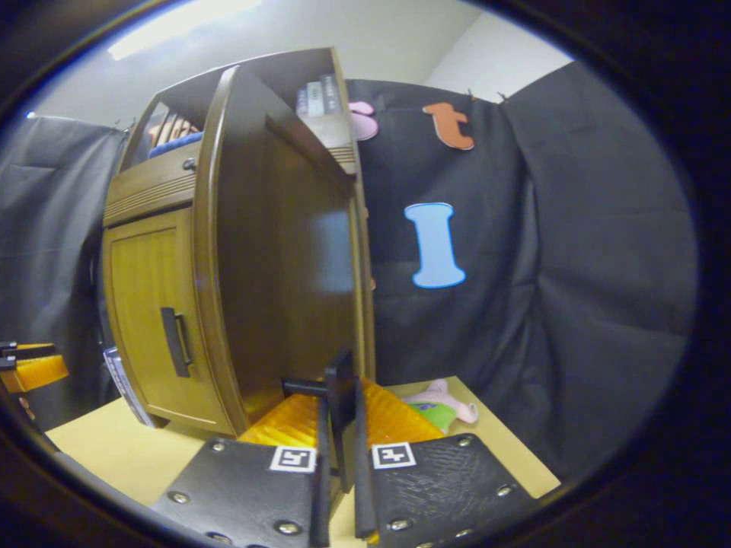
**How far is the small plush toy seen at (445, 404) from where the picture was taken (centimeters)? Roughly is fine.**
~47 centimeters

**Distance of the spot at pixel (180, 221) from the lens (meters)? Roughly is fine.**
~0.33 meters

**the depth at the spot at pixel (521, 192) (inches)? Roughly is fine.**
~32 inches

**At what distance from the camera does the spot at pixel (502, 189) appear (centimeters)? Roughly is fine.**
~80 centimeters

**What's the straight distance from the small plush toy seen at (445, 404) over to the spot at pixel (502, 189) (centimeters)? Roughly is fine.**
~85 centimeters

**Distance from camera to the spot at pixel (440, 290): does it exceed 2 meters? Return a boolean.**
false

